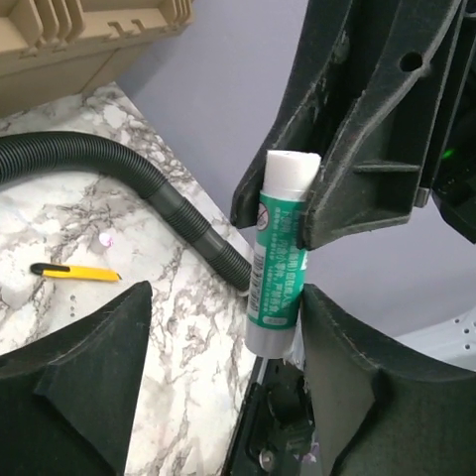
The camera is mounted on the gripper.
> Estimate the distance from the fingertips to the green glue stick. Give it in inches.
1
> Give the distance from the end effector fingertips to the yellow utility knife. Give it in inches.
13
